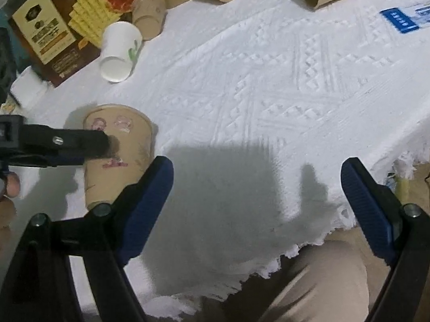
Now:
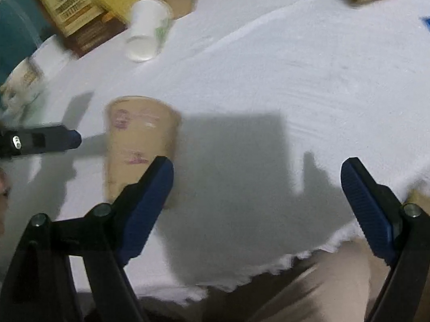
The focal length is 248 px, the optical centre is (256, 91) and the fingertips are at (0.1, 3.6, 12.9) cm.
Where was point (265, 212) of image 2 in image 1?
[248, 209]
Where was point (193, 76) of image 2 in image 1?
[165, 90]
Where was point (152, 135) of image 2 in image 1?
[127, 140]
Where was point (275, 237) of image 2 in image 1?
[261, 233]
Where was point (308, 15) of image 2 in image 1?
[271, 23]
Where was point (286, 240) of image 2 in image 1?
[273, 235]
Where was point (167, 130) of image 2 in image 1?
[142, 135]
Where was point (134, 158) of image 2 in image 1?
[112, 161]
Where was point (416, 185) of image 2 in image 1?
[396, 168]
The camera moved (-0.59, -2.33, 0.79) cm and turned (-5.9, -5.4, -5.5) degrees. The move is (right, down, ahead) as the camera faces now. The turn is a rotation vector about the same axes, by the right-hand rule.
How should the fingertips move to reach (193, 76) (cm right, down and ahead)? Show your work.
In image 1: (165, 90)
Lens distortion: small
Without the rotation = (165, 90) rotated by (5.9, 5.4, 5.5) degrees = (192, 57)
Disparity in y = 57 - 76 = -19 px
Pixels from centre = 57 - 91 = -34 px
Depth = (focal length * move down - pixels from centre * move ahead) / disparity = (248 * (-2.33) - (-34) * 0.79) / (-19) = (-577.84 - (-26.86)) / (-19) = -550.98 / (-19) = 29.0 cm
Right of the camera = (x - centre x) * depth / focal length = (193 - 256) * 29.0 / 248 = -7.4 cm
Down from the camera = (y - centre y) * depth / focal length = (76 - 91) * 29.0 / 248 = -1.8 cm
From the fingertips = (right, down, depth) - fingertips = (-7.4, -1.8, 29.0) - (0.1, 3.6, 12.9) = (-7.5, -5.4, 16.1) cm
Between the fingers? no
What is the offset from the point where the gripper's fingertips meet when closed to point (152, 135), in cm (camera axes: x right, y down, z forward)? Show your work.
In image 1: (127, 140)
Lens distortion: noticeable, but triangulation still works here
Without the rotation = (127, 140) rotated by (5.9, 5.4, 5.5) degrees = (154, 102)
Disparity in y = 102 - 135 = -33 px
Pixels from centre = 102 - 91 = 11 px
Depth = (focal length * move down - pixels from centre * move ahead) / disparity = (248 * (-2.33) - 11 * 0.79) / (-33) = (-577.84 - 8.69) / (-33) = -586.53 / (-33) = 17.8 cm
Right of the camera: about -8.0 cm
Down from the camera: about 3.4 cm
From the fingertips = (right, down, depth) - fingertips = (-8.0, 3.4, 17.8) - (0.1, 3.6, 12.9) = (-8.1, -0.2, 4.9) cm
Between the fingers? no
